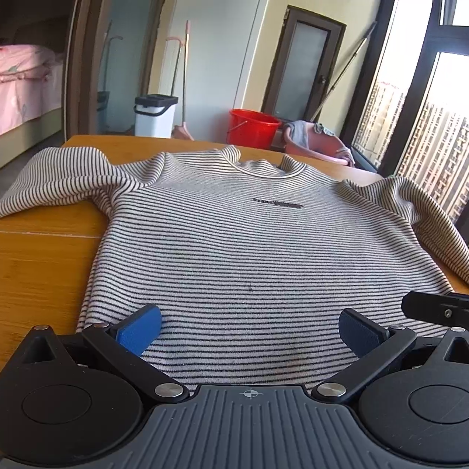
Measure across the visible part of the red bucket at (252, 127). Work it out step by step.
Physical span ≈ 30.6 cm
Edge pixels: (228, 125), (276, 132)
Span in the image = √((276 - 228)² + (132 - 125)²) = 49 px
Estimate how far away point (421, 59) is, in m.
0.99
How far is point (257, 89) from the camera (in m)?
1.74
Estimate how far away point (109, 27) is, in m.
1.16
